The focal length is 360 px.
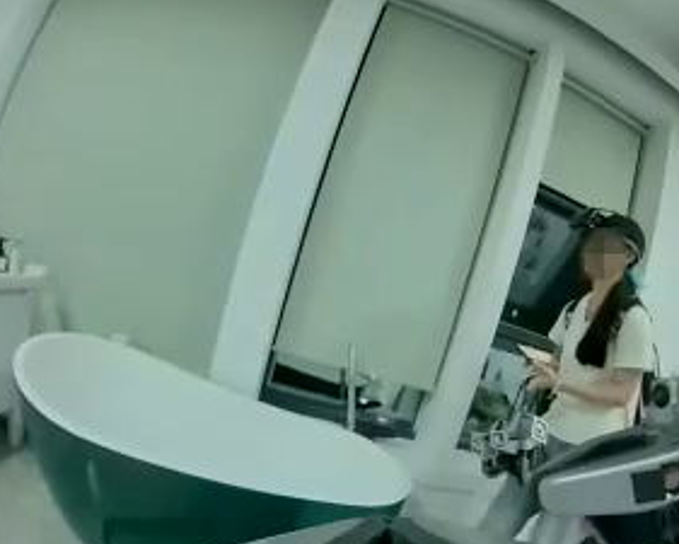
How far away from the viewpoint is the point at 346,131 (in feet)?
5.416

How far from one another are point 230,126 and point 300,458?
55.42 inches

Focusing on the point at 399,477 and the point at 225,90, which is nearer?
the point at 399,477

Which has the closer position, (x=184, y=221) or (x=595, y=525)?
(x=595, y=525)

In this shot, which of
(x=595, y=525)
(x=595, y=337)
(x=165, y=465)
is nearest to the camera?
(x=595, y=525)

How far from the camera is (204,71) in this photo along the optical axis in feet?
5.304

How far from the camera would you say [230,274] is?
1.586 m

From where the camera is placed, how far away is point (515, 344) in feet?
5.651

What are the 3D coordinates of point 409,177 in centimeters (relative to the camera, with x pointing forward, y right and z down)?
(165.5, 31.1, -43.4)

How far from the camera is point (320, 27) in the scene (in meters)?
1.502

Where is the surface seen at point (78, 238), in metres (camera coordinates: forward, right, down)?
(1.548, -1.196, -0.192)

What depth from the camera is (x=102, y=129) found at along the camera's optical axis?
1577 millimetres

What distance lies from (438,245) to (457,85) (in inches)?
31.60

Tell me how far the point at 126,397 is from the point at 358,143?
139.0 cm

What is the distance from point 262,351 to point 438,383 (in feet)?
2.682

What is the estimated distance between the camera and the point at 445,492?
4.639 ft

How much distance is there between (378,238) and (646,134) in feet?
5.752

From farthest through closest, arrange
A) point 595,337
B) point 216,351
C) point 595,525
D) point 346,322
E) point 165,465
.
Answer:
point 346,322, point 216,351, point 595,337, point 165,465, point 595,525

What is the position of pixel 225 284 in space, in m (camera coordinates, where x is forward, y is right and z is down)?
(1.584, -0.494, 0.045)

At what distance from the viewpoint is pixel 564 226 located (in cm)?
174.6

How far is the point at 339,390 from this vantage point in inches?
67.03

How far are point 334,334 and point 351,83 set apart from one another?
1092 mm

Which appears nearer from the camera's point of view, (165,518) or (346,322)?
(165,518)
